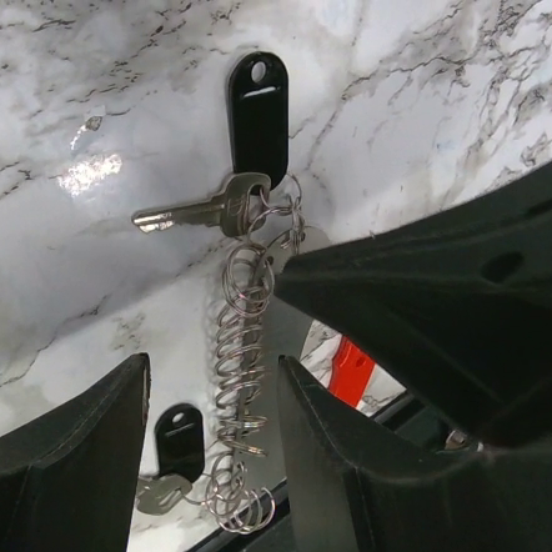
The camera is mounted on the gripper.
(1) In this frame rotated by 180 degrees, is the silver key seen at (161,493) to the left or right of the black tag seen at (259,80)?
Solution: Right.
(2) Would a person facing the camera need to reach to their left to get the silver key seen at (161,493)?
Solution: No.
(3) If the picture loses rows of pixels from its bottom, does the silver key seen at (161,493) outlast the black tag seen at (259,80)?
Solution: No.
